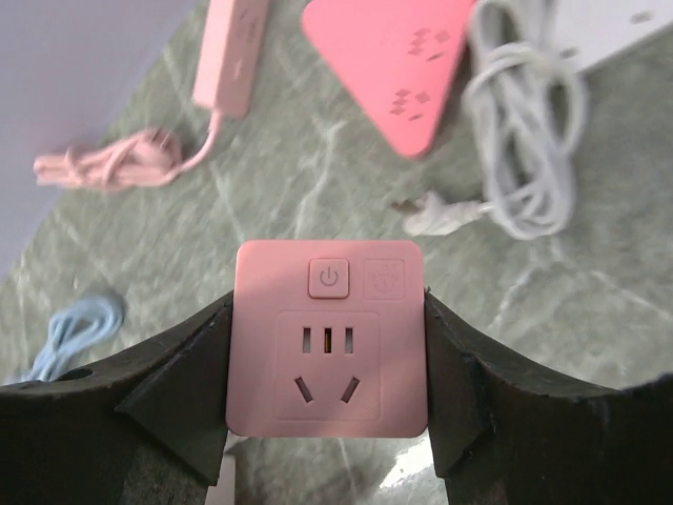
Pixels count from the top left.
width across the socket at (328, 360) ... 0.058 meters
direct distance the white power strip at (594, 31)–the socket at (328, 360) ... 0.256 meters
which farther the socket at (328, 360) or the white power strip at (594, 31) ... the white power strip
